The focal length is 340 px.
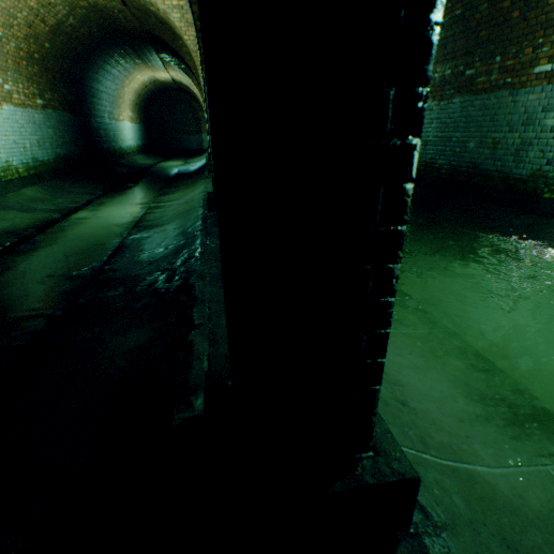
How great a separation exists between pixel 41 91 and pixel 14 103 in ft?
5.54

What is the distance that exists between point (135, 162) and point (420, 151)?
15621mm

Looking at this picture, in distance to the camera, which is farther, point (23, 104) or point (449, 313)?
point (23, 104)

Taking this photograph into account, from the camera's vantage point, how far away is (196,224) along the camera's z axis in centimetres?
497

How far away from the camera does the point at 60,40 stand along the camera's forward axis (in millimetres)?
9806

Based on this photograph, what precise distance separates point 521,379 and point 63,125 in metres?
13.4

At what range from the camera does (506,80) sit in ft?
19.0

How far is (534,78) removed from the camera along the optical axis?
5300 mm

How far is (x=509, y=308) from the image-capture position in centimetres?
349

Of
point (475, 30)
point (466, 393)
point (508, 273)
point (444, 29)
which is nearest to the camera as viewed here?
point (466, 393)

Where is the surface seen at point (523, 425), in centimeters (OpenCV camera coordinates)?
(136, 83, 190)

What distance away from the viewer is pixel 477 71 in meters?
6.36

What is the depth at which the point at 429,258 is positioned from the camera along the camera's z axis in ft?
16.0

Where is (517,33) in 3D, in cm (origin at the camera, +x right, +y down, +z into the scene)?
(378, -384, 546)

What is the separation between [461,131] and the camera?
6.92 meters

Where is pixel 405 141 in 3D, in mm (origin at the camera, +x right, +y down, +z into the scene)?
(268, -281, 718)

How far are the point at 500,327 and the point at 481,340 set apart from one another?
14.1 inches

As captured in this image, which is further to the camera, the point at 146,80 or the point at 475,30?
the point at 146,80

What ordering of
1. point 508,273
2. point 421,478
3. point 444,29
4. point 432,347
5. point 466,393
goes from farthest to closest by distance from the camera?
point 444,29 → point 508,273 → point 432,347 → point 466,393 → point 421,478

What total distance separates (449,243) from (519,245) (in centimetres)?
88

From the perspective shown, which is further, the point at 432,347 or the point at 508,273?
the point at 508,273

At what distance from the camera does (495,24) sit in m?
5.77

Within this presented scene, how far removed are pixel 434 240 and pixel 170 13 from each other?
7.84 m
